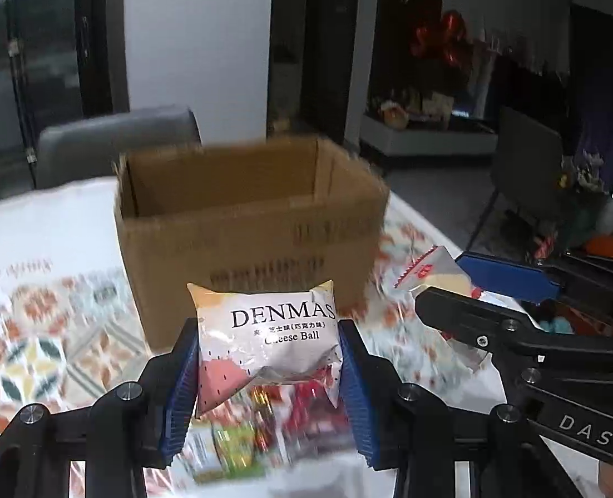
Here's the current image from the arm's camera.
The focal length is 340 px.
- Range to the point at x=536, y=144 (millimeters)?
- Roughly 1126 millimeters.
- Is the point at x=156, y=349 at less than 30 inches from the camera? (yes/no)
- Yes.
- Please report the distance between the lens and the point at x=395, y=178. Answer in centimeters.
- Roughly 244.6 centimeters.
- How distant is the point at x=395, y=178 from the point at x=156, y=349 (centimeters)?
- Roughly 237.8 centimeters.
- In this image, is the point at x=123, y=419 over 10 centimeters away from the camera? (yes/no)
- No.
